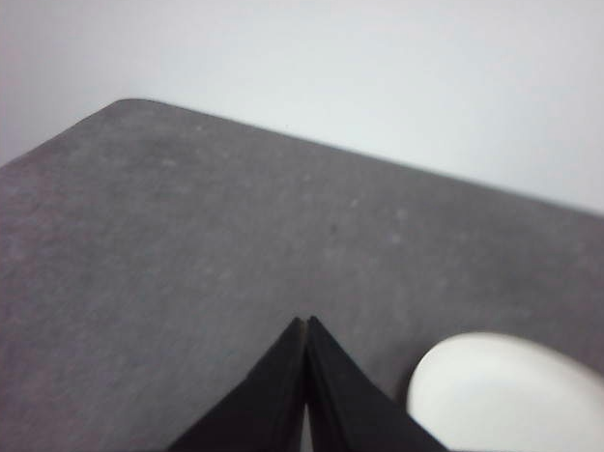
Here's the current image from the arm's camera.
Is the point at column 232, row 104 nearer the camera than the point at column 11, row 329 is? (yes/no)
no
Point to a white plate.
column 503, row 400
Locate the desk with one point.
column 184, row 244
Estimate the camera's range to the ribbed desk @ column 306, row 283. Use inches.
not visible
How far is the point at column 481, row 364 from where the picture was taken? Use inches.
about 13.8 in
